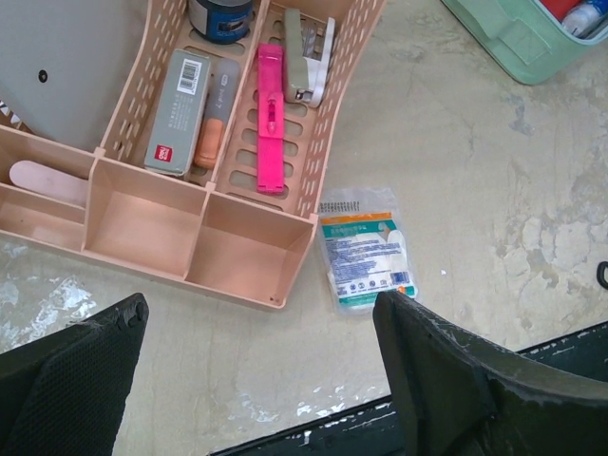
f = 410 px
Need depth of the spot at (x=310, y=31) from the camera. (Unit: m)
It's about 0.434 metres away.
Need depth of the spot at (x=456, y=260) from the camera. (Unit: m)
I'd estimate 0.436 metres.
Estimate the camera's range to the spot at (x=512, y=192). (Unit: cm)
About 48.1 centimetres from the camera.
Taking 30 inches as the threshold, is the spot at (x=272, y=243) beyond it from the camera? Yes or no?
No
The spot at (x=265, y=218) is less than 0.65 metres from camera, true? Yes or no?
Yes
